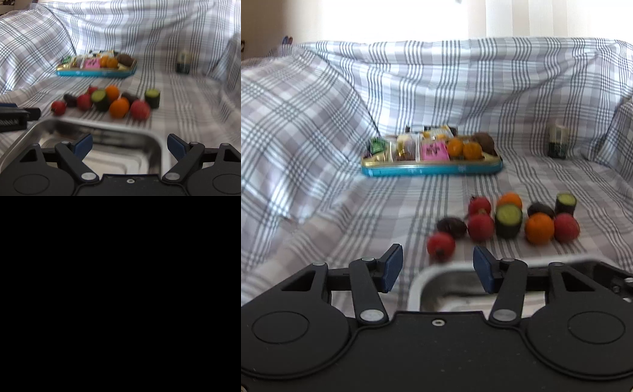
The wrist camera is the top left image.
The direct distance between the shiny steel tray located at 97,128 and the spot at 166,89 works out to 25.4cm.
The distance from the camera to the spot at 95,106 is 30.6cm.
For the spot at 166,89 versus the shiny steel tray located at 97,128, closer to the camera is the shiny steel tray located at 97,128.
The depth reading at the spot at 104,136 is 24.6cm.
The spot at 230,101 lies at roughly 26.5cm from the camera.
